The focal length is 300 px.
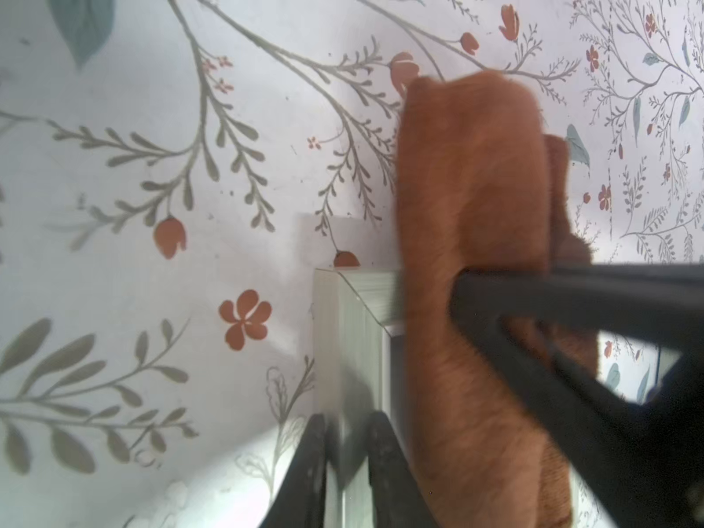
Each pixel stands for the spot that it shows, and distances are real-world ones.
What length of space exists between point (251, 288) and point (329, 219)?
31 mm

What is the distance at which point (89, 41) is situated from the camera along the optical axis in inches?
2.66

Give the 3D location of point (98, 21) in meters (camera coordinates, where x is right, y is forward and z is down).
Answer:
(-0.058, 0.068, -0.053)

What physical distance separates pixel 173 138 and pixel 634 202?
25.6cm

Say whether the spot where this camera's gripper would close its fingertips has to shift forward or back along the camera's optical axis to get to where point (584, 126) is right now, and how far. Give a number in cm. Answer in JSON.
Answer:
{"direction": "forward", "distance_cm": 6.3}

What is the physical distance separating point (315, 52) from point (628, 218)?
21.5cm

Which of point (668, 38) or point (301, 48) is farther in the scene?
point (668, 38)

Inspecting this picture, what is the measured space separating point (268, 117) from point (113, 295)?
0.196 feet

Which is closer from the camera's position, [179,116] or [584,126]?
[179,116]

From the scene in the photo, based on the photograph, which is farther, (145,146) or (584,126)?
(584,126)

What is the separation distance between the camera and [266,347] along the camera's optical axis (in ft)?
0.30

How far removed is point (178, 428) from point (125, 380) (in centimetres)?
1.8

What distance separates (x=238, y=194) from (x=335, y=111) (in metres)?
0.04

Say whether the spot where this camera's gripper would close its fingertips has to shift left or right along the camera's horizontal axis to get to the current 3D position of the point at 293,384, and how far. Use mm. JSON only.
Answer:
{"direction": "left", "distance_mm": 19}

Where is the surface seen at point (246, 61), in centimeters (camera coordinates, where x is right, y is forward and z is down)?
(-2.9, 8.2, -5.3)

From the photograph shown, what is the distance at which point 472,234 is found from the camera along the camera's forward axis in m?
0.09

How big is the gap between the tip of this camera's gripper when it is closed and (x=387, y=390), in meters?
0.02

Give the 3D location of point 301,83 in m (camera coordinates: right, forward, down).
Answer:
(-0.015, 0.089, -0.051)

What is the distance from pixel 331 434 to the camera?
8.7cm

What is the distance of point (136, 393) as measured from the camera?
0.08 meters

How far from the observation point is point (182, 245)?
79 mm

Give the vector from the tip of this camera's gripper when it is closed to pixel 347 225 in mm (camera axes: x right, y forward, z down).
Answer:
(-3, 3, -62)

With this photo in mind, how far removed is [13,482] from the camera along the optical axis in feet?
0.22

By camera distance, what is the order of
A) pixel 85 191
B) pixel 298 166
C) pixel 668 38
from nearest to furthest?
pixel 85 191 < pixel 298 166 < pixel 668 38

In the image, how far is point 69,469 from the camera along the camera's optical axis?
2.83 inches

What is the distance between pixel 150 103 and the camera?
0.241 ft

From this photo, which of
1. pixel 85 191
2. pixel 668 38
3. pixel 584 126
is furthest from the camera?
pixel 668 38
